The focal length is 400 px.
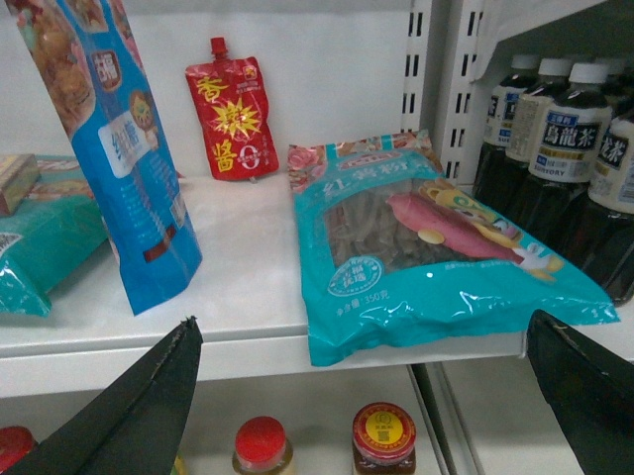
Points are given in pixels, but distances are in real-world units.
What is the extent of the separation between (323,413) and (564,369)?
535 mm

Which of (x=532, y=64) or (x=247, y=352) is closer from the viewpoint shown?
(x=247, y=352)

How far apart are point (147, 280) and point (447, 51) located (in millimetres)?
491

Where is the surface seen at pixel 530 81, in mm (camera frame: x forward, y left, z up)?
(481, -250, 206)

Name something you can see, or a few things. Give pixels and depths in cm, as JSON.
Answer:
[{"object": "blue bag", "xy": [119, 148], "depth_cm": 25.6}]

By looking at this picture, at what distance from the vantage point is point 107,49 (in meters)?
0.271

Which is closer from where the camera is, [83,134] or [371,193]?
[83,134]

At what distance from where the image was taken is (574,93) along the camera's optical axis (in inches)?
14.91

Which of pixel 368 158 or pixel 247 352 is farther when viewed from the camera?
pixel 368 158

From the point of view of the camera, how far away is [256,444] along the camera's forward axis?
1.388 ft

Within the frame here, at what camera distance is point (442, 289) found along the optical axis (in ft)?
0.879

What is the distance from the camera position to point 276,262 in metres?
0.362

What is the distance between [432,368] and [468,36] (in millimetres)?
509

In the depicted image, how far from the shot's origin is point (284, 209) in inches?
18.32

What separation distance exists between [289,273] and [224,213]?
157 mm

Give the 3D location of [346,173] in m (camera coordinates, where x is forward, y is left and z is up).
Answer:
(0.460, -0.023, 0.088)

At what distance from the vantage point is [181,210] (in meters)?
0.347

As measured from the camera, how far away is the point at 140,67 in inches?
12.18
